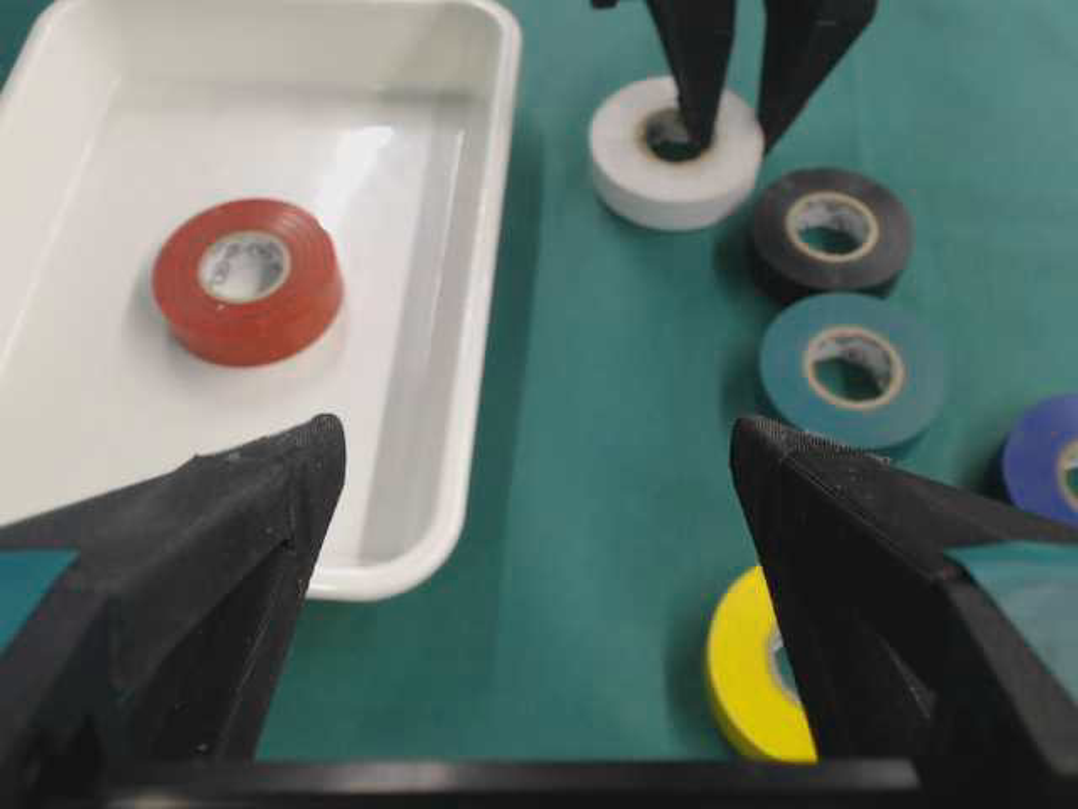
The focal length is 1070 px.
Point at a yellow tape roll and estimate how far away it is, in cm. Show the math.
Location: (762, 717)
Edges: (710, 686), (775, 667)
Size in pixels = √((775 − 710)² + (686 − 667)²) = 68 px
Real size ≈ 2.3 cm
Distance from the camera = focal length × real size ÷ size in pixels = 1070 × 2.3 ÷ 68 = 36.2 cm
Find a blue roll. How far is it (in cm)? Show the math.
Location: (863, 329)
Edges: (766, 338), (944, 399)
Size in pixels = √((944 − 766)² + (399 − 338)²) = 188 px
Real size ≈ 7.0 cm
Distance from the camera = focal length × real size ÷ size in pixels = 1070 × 7.0 ÷ 188 = 39.8 cm
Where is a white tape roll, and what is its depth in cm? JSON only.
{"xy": [661, 194], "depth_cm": 46.3}
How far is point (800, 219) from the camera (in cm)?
46.0
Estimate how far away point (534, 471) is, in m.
0.412
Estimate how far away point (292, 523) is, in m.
0.141
